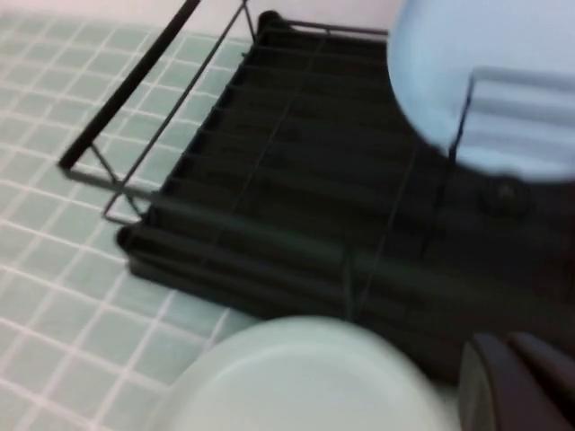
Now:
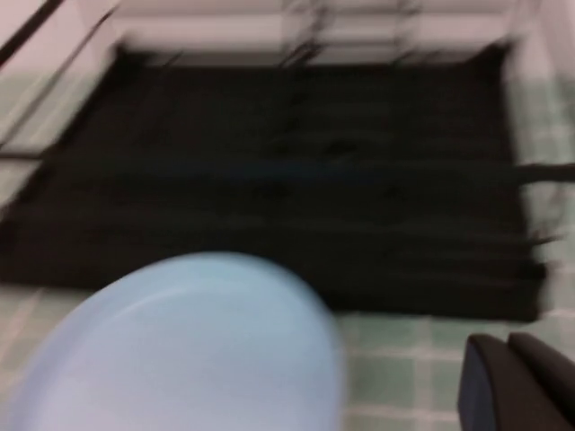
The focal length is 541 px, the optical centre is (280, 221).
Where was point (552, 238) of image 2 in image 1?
out of view
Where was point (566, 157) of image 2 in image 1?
out of view
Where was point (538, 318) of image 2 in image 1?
out of view
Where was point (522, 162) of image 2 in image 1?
out of view
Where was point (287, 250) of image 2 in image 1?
[413, 319]
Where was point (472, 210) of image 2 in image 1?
out of view
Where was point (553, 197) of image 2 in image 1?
out of view
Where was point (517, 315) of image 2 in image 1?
out of view
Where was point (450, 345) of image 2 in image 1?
out of view
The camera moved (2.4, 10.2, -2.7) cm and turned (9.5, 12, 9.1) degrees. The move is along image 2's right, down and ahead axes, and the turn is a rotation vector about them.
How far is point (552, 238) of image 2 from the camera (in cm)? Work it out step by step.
Match in image 1: out of view, so can't triangulate
Depth by eye ~ 39.7 cm
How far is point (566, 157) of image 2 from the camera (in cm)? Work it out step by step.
Match in image 1: out of view, so can't triangulate
Depth by eye ~ 46.5 cm
